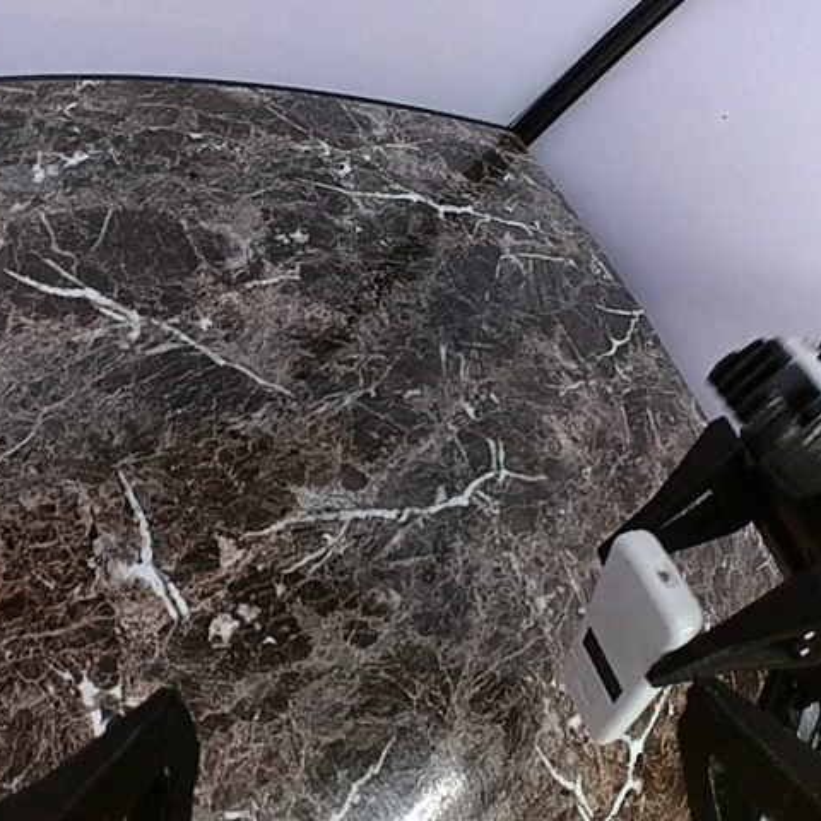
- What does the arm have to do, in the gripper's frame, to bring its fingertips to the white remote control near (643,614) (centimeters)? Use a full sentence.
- Move the gripper 8.0 centimeters to the right, 6.6 centimeters down and 9.3 centimeters forward.
